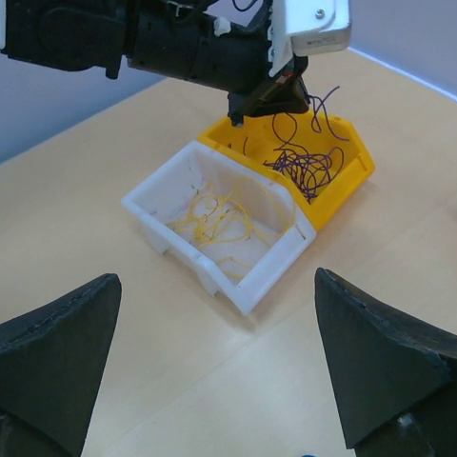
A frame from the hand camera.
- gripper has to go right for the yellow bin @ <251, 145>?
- yes
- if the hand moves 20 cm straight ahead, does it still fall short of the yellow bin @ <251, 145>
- yes
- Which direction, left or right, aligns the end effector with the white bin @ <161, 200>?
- left
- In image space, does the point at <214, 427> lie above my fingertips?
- no
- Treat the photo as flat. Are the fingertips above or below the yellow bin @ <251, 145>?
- below
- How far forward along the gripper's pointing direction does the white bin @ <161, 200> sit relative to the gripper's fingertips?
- ~23.7 cm
